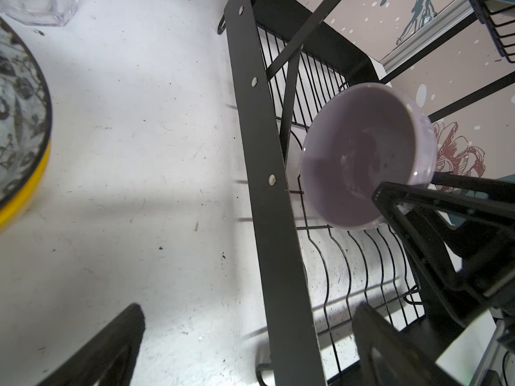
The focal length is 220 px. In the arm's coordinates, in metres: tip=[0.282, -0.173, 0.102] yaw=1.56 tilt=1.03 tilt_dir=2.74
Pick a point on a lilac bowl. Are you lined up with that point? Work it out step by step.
Lilac bowl: pixel (364, 153)
Where the gripper would land if lowered vertically: (180, 308)
Gap right in the image ≈ 0.141 m
Gap up in the image ≈ 0.128 m
Image right, in the arm's axes = (cos(yaw), sin(yaw)) = (cos(1.56), sin(1.56)) = (0.011, 1.000)
Image up, in the arm's axes = (-sin(yaw), cos(yaw)) = (-1.000, 0.011)
Move = gap right × image right + gap up × image up = 0.141 × (0.011, 1.000) + 0.128 × (-1.000, 0.011) = (-0.126, 0.142) m
Goal = tip + move = (0.282, -0.173) + (-0.126, 0.142) = (0.156, -0.031) m
Distance to move = √((-0.126)² + 0.142²) = 0.190 m
Lined up (within 0.02 m)? 0.190 ≥ 0.02, so no
